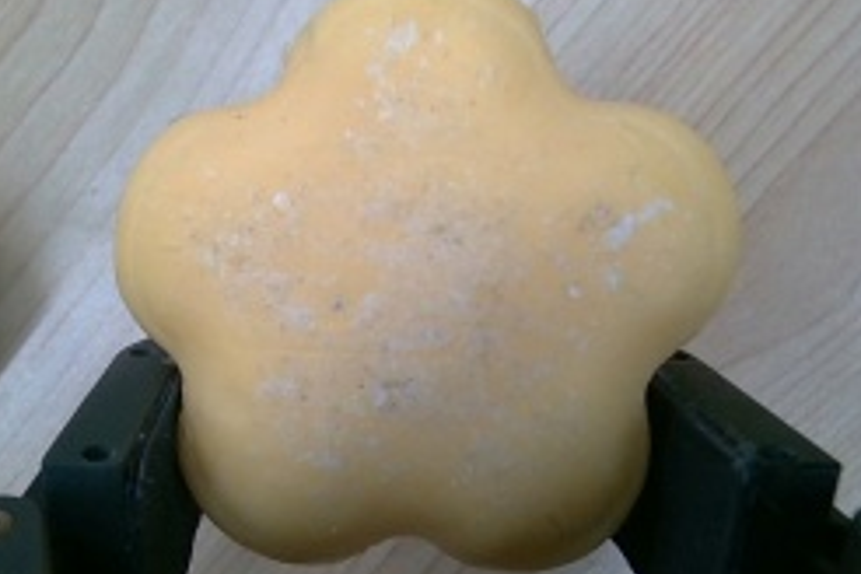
Let's figure out how wide the flower-shaped orange soap is.
Answer:
6.1 cm
Tell me the distance from the viewpoint to the flower-shaped orange soap.
Answer:
7.3 cm
